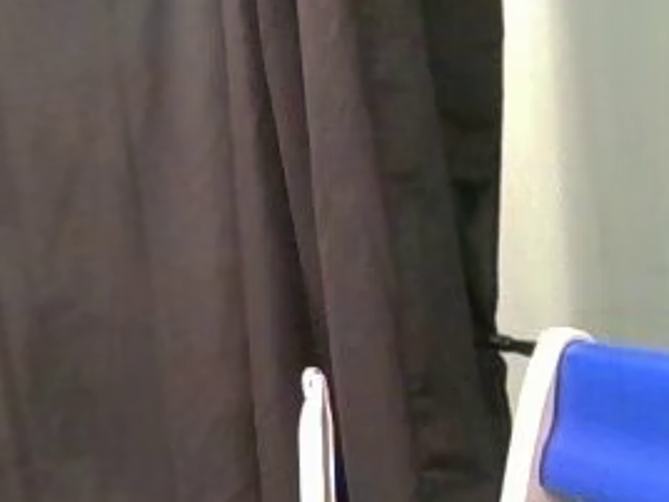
Guess how far point 295,116 is from the lens. 37.3 inches
Guess how far point 111,430 is from the lens. 43.8 inches
Guess how far point 98,460 is from the lens. 43.7 inches
Guess how far point 572,96 is from the lens. 46.6 inches
